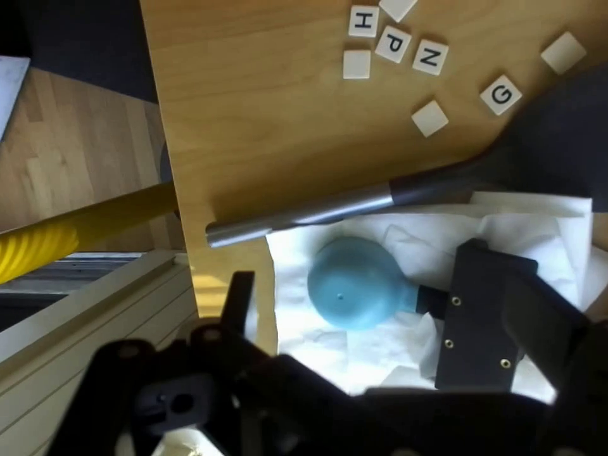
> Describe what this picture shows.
A wrist or gripper camera looks down at a wooden table with a few letter tiles, a dark utensil with a metal handle, and a rounded blue object over crumpled white paper or cloth.
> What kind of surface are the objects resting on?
A light brown wooden tabletop
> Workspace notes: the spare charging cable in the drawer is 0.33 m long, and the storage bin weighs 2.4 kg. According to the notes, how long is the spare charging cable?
The spare charging cable is 0.33 m long.
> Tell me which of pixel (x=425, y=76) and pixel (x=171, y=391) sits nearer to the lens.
Pixel (x=171, y=391) is closer to the camera.
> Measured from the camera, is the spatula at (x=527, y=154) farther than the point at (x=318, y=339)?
No.
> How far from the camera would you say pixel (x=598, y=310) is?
13.1 inches or so.
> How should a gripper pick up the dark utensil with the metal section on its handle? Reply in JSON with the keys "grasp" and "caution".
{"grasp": "Close the fingers across the narrow metal handle", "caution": "Lift slowly, since the wide dark head may make it tip"}
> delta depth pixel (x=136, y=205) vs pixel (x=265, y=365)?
Approximately 29.3 inches.
